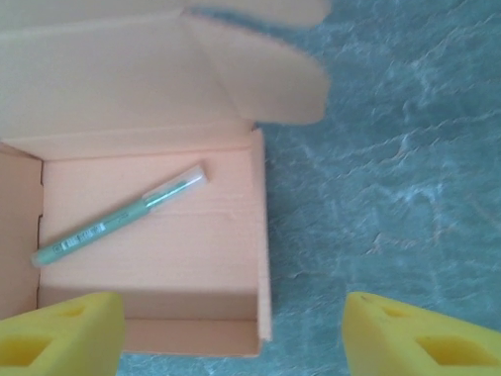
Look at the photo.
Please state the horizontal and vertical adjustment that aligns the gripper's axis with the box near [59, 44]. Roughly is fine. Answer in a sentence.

The alignment correction needed for the box near [59, 44] in the gripper frame is 5 cm to the left and 6 cm up.

